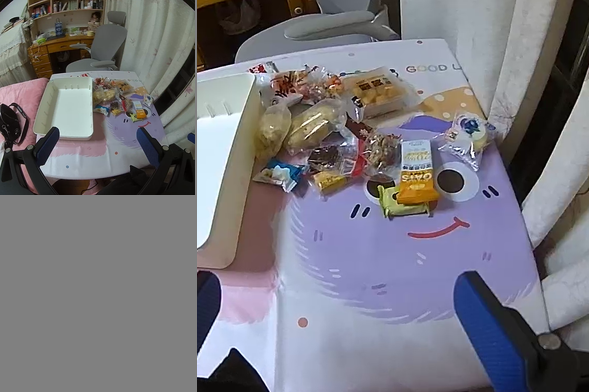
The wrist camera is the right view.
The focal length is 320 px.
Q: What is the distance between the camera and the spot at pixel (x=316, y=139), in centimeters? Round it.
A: 46 centimeters.
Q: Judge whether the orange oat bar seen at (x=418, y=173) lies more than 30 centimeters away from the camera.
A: Yes.
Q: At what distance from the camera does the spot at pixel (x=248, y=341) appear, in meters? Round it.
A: 0.33 meters.
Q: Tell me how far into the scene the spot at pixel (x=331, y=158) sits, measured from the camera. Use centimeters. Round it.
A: 44 centimeters.
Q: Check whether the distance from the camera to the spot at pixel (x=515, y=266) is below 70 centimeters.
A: Yes.
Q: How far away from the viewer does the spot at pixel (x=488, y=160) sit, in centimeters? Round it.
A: 48 centimeters.
